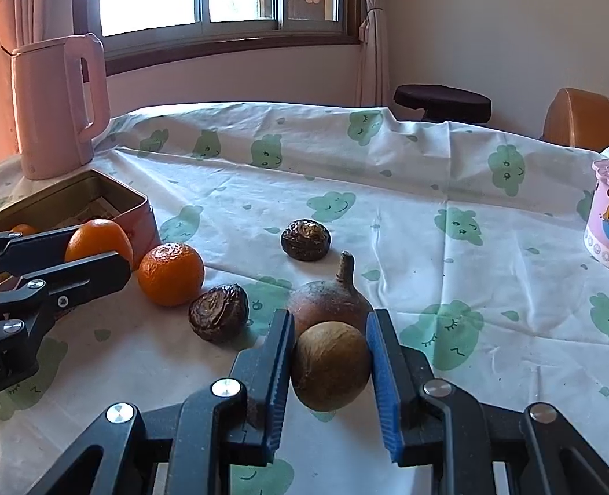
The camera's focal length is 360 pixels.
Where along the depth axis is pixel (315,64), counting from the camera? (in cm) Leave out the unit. 187.2
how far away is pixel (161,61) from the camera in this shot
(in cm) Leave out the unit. 119.1
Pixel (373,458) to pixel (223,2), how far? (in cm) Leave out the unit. 181.9
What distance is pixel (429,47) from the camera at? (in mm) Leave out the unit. 2067
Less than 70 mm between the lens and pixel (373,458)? No.
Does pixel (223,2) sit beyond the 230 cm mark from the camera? No.
